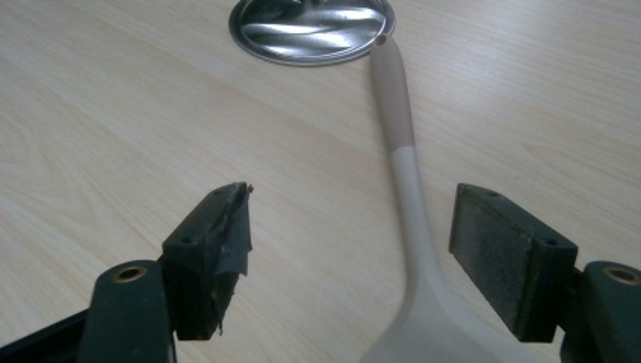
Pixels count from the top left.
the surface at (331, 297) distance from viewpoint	16 cm
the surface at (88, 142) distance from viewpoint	21 cm
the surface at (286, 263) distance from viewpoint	17 cm
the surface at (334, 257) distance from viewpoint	17 cm
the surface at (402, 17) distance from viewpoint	30 cm
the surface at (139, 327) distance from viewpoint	5 cm
